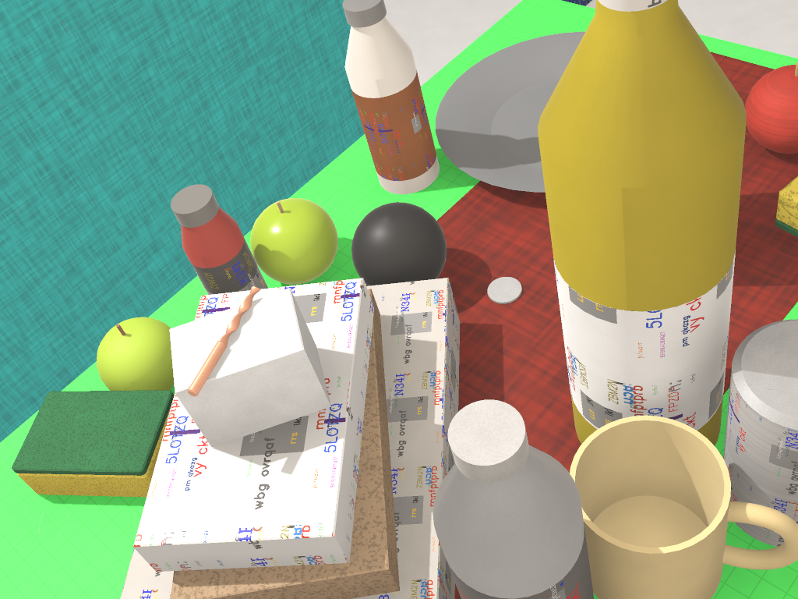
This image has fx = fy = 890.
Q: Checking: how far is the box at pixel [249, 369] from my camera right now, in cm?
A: about 44.7 cm
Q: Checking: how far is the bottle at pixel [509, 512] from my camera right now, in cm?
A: about 35.4 cm
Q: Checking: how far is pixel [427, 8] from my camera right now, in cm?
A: about 260.2 cm
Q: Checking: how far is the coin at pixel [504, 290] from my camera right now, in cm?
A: about 65.3 cm
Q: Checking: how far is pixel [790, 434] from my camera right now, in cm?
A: about 40.8 cm
